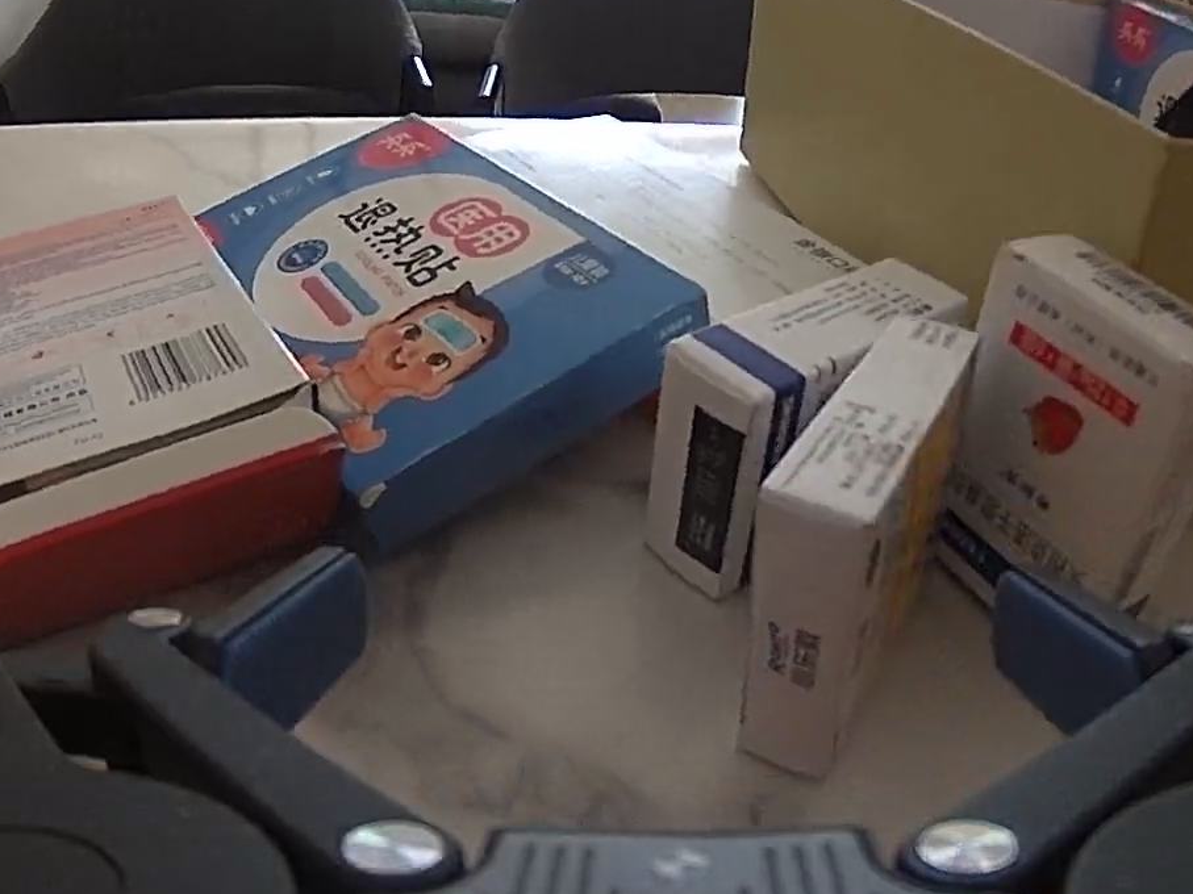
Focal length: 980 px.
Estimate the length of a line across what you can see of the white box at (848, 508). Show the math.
True size ≈ 9.6 cm
Endpoints: (775, 763), (903, 321)
Apparent size = √((903 - 775)² + (763 - 321)²) = 460 px
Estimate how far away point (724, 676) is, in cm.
20.6
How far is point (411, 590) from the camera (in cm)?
21.7
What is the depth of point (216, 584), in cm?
20.3
